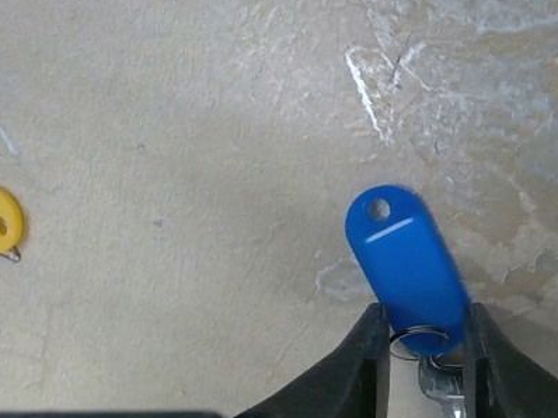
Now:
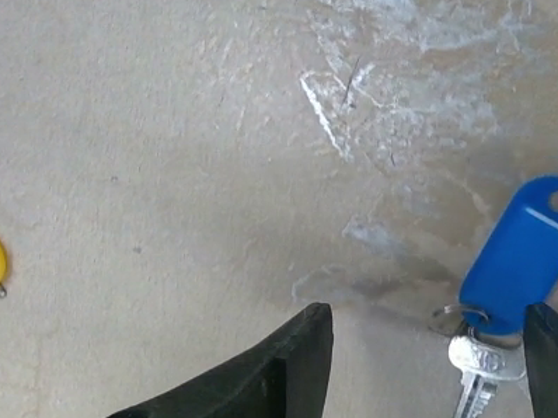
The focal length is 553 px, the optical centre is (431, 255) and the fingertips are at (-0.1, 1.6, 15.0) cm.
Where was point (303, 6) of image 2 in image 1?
out of view
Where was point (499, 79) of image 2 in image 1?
out of view
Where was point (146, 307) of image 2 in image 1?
[162, 284]
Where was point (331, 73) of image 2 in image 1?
[379, 50]
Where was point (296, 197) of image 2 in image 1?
[330, 180]
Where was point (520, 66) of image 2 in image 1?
out of view
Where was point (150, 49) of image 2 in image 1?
[190, 12]
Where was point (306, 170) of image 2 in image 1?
[343, 152]
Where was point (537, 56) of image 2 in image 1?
out of view
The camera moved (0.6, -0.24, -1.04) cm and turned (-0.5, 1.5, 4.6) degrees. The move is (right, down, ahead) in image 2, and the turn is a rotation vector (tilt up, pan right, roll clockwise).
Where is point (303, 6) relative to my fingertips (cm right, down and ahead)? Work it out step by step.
Same point in image 1: out of view, so can't triangulate
Estimated depth ≈ 14.3 cm
Right of the camera = (x − centre x) × depth / focal length = (303 − 431) × 14.3 / 553 = -3.3 cm
Down from the camera = (y − centre y) × depth / focal length = (6 − 255) × 14.3 / 553 = -6.4 cm
From the fingertips = (right, down, depth) − fingertips = (-3.3, -6.4, 14.3) − (-0.1, 1.6, 15.0) = (-3.2, -8.0, -0.7) cm
Would the fingertips close on that exact spot? no
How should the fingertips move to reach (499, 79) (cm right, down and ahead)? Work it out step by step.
Same point in image 1: out of view, so can't triangulate
Estimated depth ≈ 14.2 cm
Right of the camera = (x − centre x) × depth / focal length = (499 − 431) × 14.2 / 553 = 1.7 cm
Down from the camera = (y − centre y) × depth / focal length = (79 − 255) × 14.2 / 553 = -4.5 cm
From the fingertips = (right, down, depth) − fingertips = (1.7, -4.5, 14.2) − (-0.1, 1.6, 15.0) = (1.8, -6.1, -0.8) cm
Would the fingertips close on that exact spot? no
